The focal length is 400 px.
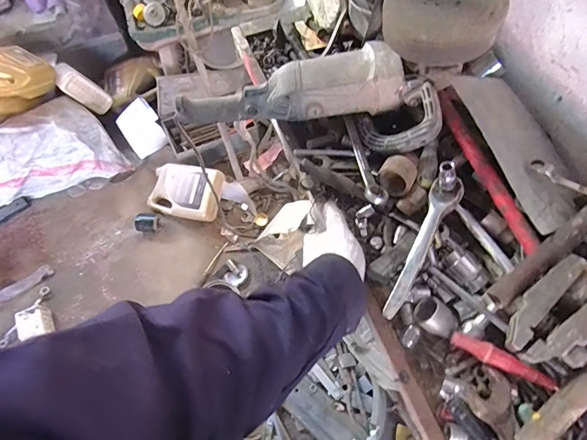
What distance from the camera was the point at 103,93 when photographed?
1.66 m

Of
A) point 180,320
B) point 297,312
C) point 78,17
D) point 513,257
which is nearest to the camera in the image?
point 180,320

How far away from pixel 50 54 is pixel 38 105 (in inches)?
11.56

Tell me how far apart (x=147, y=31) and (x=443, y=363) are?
142.5 centimetres

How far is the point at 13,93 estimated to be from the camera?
1.47 metres

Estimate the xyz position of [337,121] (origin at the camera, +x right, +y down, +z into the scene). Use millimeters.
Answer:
(73, -165, 662)

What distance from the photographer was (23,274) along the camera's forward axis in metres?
1.56

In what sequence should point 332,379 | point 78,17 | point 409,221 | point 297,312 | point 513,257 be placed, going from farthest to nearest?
point 78,17 > point 332,379 > point 409,221 > point 513,257 > point 297,312

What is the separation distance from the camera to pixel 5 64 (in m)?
1.53

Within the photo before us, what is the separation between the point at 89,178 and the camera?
169.2cm

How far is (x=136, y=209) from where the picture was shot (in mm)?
1672

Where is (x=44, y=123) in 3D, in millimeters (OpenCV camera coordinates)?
(-943, -367, 1499)

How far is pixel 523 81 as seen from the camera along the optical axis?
0.60 m

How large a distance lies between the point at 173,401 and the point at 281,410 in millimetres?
1201

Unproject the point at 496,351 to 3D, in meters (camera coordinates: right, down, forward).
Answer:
(0.239, 0.155, 0.466)

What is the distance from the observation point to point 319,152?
24.44 inches

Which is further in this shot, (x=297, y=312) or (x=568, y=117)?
(x=568, y=117)

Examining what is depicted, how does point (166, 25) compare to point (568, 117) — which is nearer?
point (568, 117)

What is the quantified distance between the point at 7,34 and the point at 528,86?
198.3 cm

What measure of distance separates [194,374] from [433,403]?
327 millimetres

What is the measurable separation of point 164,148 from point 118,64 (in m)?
0.44

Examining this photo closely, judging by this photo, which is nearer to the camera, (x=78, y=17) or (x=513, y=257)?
(x=513, y=257)

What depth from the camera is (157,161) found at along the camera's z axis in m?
1.76
